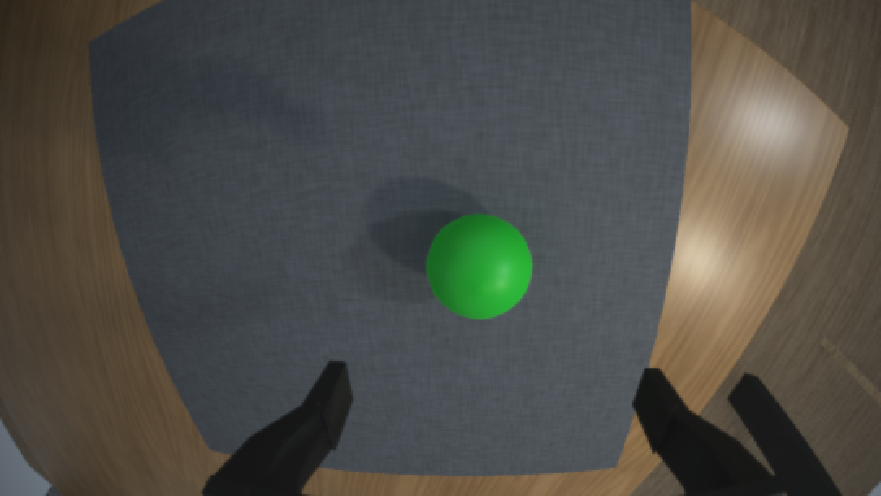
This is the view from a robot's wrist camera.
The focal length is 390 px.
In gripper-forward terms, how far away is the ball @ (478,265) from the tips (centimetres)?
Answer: Approximately 8.1 centimetres.
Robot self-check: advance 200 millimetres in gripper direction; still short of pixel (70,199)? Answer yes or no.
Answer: No
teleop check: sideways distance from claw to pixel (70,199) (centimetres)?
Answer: 36.2 centimetres to the left or so.
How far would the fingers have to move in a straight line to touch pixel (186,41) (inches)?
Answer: About 10.8 inches straight-line.
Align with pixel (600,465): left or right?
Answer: Easy: right.
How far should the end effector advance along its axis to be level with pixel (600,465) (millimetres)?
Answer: It's 133 millimetres.
